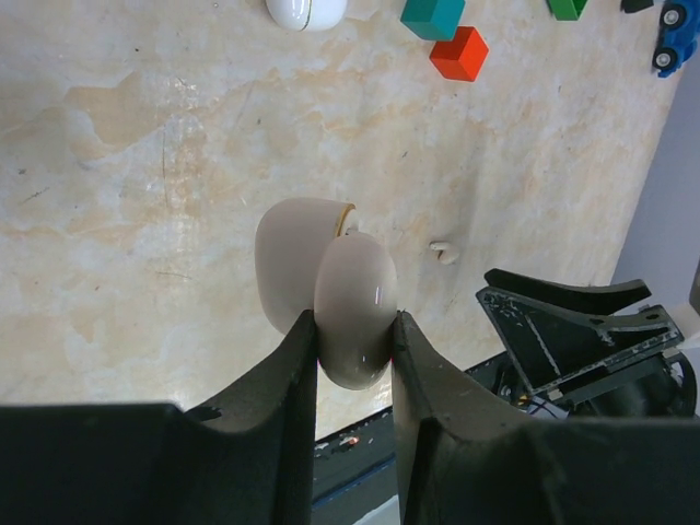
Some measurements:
The 3D distance between the spot at pixel <272, 376> and the spot at pixel <205, 408> comes to two centimetres.
The depth of the spot at pixel <392, 61> is thirty centimetres.
The spot at pixel <20, 354> lies at roughly twenty-one centimetres from the camera.
Of the spot at pixel <205, 408> and the spot at pixel <435, 288>, the more remote from the camera is the spot at pixel <435, 288>.
Measured from the camera, the farther of the spot at pixel <452, 352> and the spot at pixel <272, 376> is the spot at pixel <452, 352>.
Along the camera's viewing axis, the spot at pixel <234, 388> is nine centimetres out.
